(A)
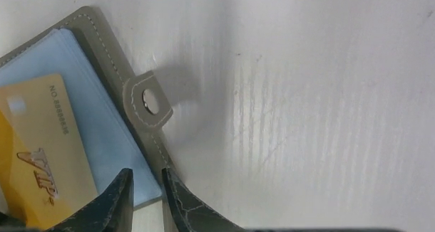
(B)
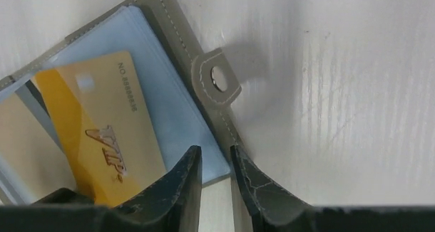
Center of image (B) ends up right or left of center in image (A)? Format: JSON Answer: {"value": "left"}
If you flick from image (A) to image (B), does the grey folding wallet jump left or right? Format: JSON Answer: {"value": "right"}
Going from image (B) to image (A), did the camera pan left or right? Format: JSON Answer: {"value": "right"}
